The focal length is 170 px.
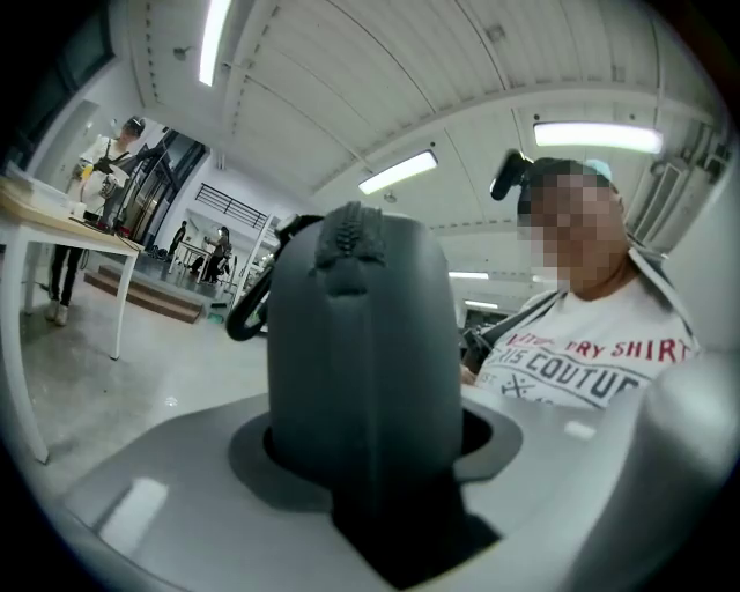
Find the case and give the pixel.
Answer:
[361,346]

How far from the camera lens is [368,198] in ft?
8.731

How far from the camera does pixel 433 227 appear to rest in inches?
116.69
